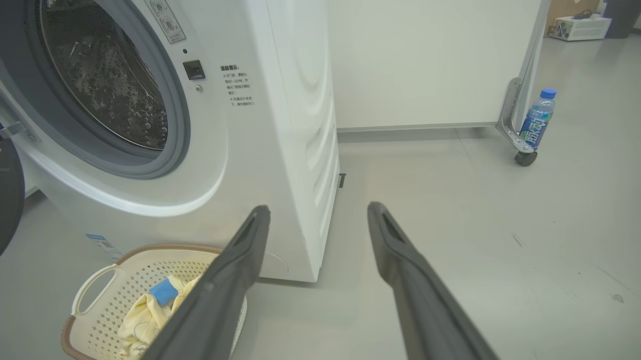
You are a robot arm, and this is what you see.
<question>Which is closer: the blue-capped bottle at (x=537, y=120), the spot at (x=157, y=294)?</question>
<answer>The spot at (x=157, y=294).</answer>
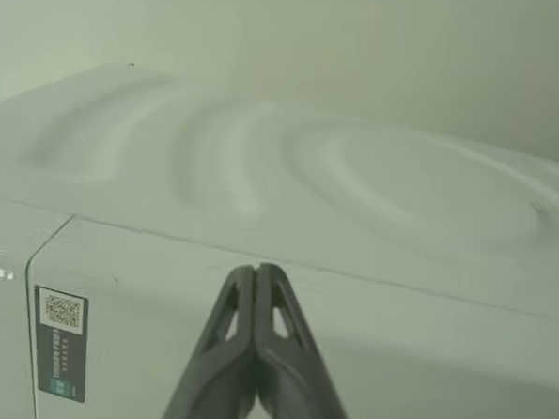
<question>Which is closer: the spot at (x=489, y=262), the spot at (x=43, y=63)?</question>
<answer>The spot at (x=489, y=262).</answer>
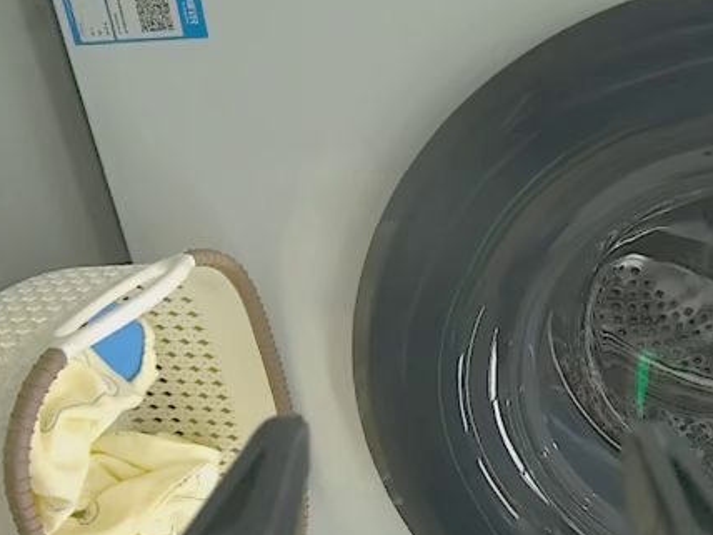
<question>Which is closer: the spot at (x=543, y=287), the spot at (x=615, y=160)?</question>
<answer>The spot at (x=615, y=160).</answer>
